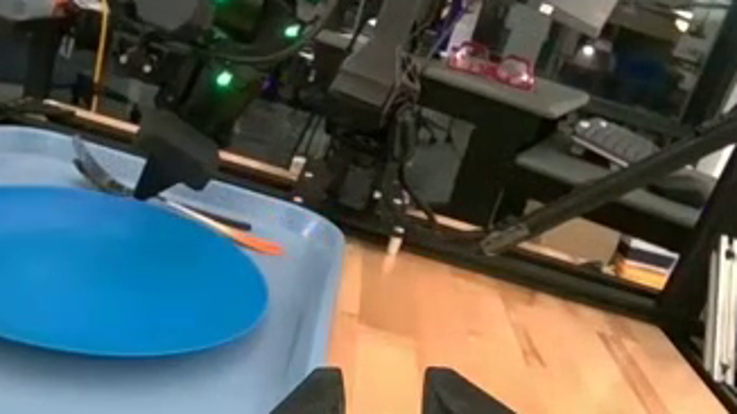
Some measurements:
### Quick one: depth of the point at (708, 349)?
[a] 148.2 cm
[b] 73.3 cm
b

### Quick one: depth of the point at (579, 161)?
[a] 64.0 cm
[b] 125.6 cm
b

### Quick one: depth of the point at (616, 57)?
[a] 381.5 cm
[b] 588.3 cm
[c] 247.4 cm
a

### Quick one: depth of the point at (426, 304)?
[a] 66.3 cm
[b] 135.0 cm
a

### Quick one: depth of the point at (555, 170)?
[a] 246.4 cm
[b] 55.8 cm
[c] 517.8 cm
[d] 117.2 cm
d

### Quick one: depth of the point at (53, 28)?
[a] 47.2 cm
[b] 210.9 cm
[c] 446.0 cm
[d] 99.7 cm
b

